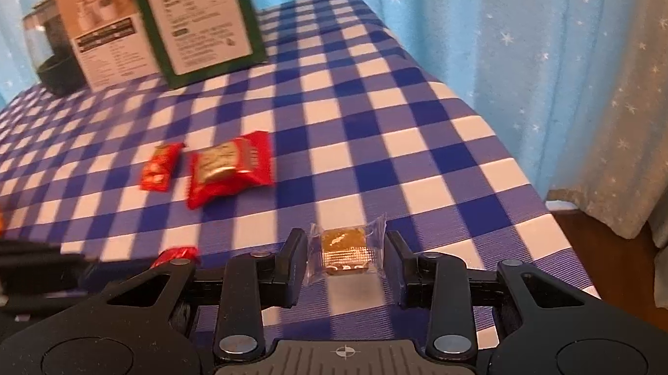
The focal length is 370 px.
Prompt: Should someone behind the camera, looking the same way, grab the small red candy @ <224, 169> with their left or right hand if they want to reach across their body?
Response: right

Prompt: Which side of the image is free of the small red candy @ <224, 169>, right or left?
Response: right

